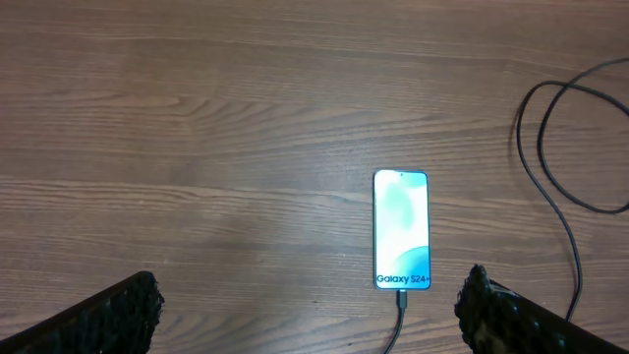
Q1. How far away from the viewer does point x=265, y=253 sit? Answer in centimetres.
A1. about 41.9 cm

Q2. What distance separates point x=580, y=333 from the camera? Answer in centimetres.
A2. about 6.2 cm

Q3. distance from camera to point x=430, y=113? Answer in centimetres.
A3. about 47.2 cm

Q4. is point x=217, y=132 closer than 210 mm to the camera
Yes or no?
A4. no

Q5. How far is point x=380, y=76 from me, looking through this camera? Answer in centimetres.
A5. about 47.5 cm

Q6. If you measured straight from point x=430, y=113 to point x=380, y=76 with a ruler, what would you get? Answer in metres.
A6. about 0.093 m

